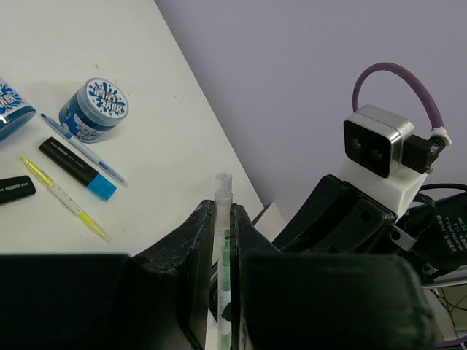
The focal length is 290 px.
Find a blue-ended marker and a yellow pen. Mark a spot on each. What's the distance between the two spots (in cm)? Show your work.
Blue-ended marker: at (76, 168), depth ~ 36.6 cm
Yellow pen: at (64, 199), depth ~ 34.6 cm
Gap in the image plane ~ 3.8 cm
Depth gap = 36.6 - 34.6 = 2.0 cm
Distance = sqrt(gap in the image plane**2 + depth gap**2) = sqrt(3.8**2 + 2.0**2) = 4.3 cm
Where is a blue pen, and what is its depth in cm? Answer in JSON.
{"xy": [84, 149], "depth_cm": 39.2}
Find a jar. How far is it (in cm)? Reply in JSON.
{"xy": [93, 109], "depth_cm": 35.6}
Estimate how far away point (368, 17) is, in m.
0.573
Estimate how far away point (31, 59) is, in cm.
39.0
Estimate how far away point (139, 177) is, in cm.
45.9
